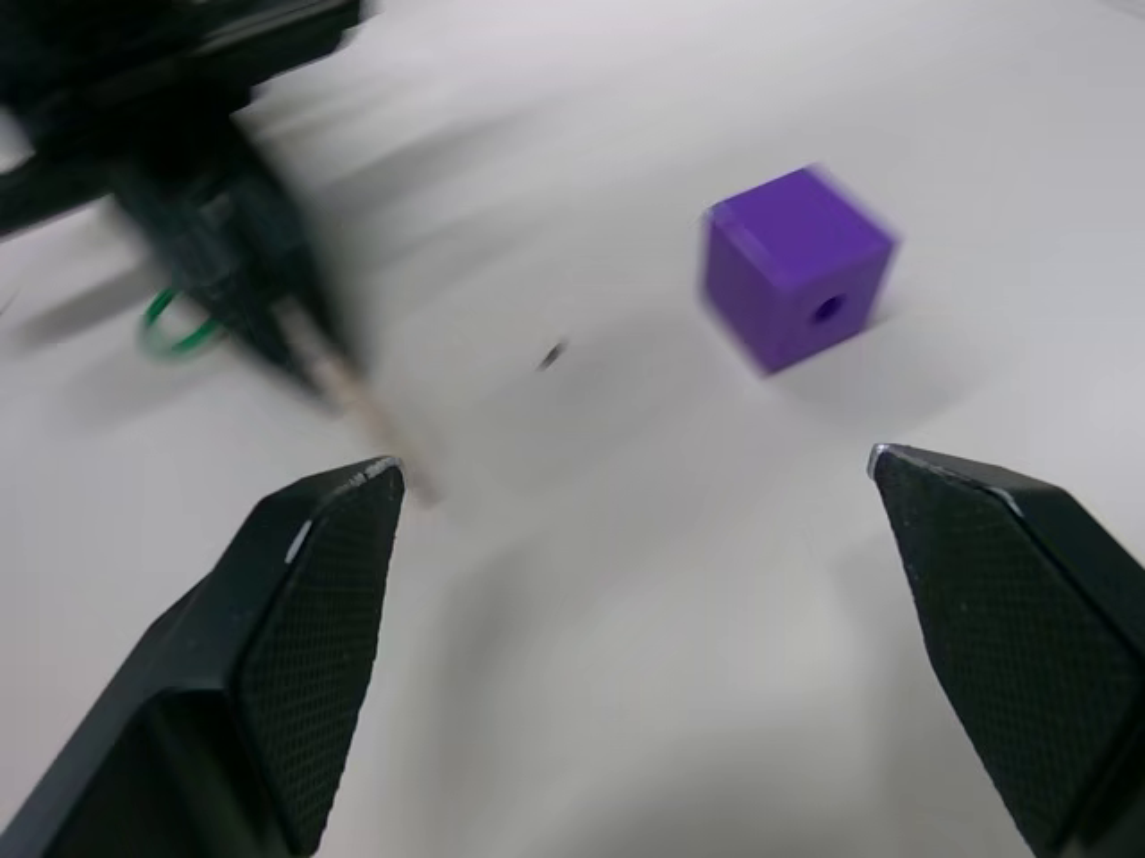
The distance between the lens and the purple cube is 15 centimeters.
The real-world width of the purple cube is close to 4 centimeters.
